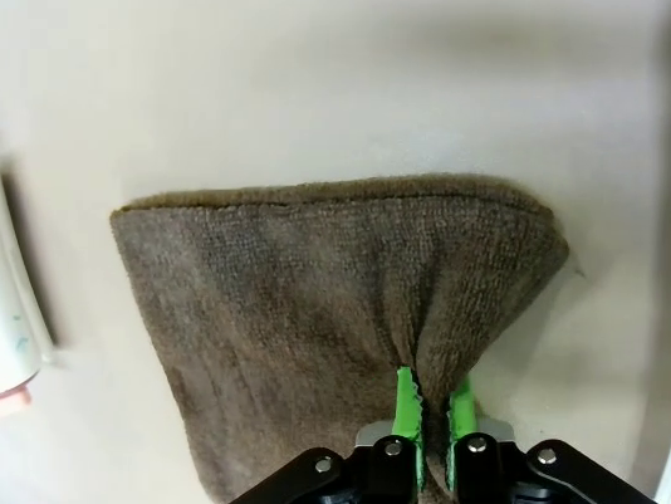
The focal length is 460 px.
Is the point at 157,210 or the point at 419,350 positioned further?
the point at 157,210

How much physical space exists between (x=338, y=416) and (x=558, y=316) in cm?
8.6

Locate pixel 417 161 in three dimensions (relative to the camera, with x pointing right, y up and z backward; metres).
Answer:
(0.024, 0.027, -0.133)

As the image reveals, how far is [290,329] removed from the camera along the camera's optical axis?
0.507ft

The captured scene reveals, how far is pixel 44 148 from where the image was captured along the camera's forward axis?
18.0 cm

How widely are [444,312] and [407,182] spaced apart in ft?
0.131

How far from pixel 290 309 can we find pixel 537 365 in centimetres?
8.5

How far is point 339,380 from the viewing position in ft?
0.512

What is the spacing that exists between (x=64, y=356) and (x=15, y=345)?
0.138ft

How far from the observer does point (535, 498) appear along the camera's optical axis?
84 millimetres

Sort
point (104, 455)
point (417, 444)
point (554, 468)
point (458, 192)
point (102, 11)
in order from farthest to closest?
point (104, 455)
point (102, 11)
point (458, 192)
point (417, 444)
point (554, 468)

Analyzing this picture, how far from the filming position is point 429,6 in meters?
0.118

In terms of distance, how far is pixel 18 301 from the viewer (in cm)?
18.9

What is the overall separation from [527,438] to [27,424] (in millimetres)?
330

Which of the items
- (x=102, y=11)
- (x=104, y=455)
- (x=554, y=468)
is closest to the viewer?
(x=554, y=468)

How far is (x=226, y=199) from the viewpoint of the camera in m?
0.155

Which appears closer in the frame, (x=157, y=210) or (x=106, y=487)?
(x=157, y=210)

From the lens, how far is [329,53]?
0.131 m

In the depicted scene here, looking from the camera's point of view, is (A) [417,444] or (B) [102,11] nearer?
(A) [417,444]

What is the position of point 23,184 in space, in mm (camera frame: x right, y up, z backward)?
(-157, 35, -192)

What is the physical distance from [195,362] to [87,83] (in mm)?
124

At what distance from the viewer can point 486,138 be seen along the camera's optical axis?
0.124 m

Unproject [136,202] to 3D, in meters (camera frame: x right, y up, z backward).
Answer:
(-0.079, 0.020, -0.170)
